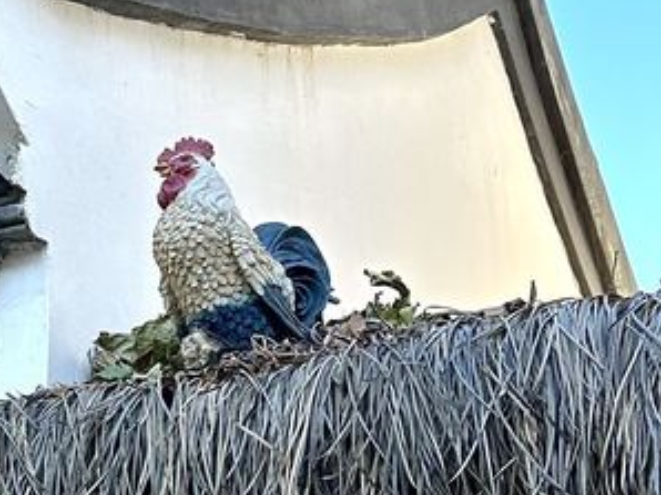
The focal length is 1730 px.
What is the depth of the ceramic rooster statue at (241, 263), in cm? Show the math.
Endpoints: (197, 138), (197, 363)
Physical size ≈ 32.1 cm
Size in pixels = 363 - 138 = 225 px
Distance = focal length × physical size / size in pixels = 1730 × 32.1 / 225 = 246.8 cm
